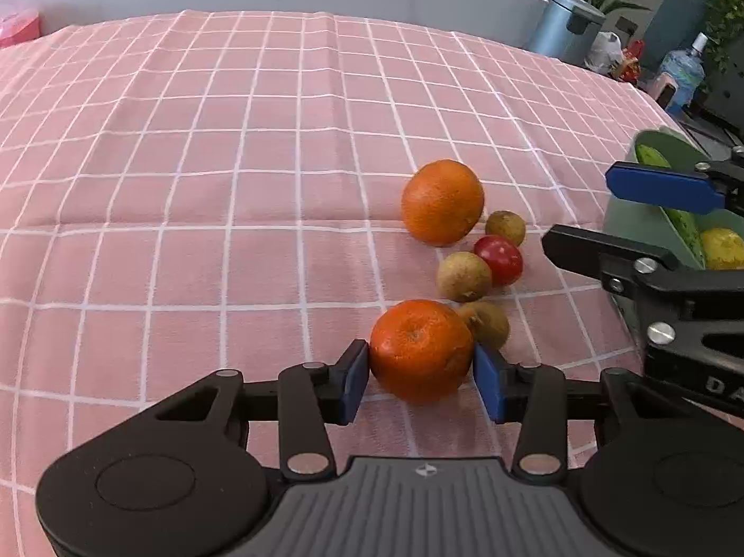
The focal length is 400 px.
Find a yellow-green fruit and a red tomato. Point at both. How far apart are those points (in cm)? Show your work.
Yellow-green fruit: at (504, 223), depth ~ 22.3 cm
Red tomato: at (498, 251), depth ~ 20.5 cm
Offset in the image plane ~ 1.8 cm
Depth offset = 22.3 - 20.5 = 1.8 cm
Total distance = sqrt(offset in the image plane**2 + depth offset**2) = sqrt(1.8**2 + 1.8**2) = 2.5 cm
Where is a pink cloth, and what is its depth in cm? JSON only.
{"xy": [204, 177], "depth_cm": 20.4}
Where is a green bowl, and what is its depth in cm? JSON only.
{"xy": [642, 223], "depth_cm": 18.8}
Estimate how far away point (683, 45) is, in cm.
193.7
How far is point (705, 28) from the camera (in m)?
1.753
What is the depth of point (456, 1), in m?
1.386
